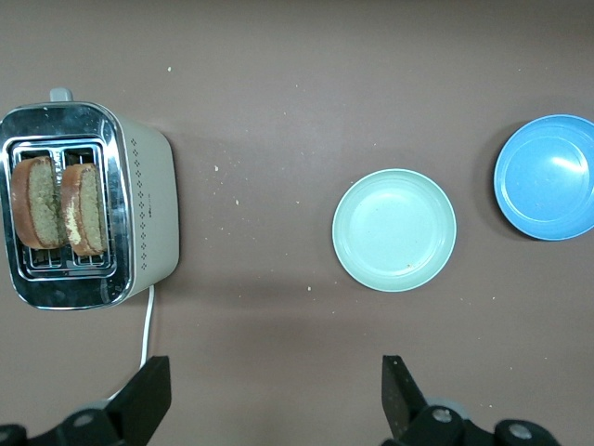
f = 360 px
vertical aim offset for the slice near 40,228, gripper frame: Up: 0.041 meters.
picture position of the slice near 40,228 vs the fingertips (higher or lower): Higher.
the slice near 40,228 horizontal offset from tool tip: Left: 0.274 meters.
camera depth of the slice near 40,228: 0.389 meters.
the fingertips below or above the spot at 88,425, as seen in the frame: Above.
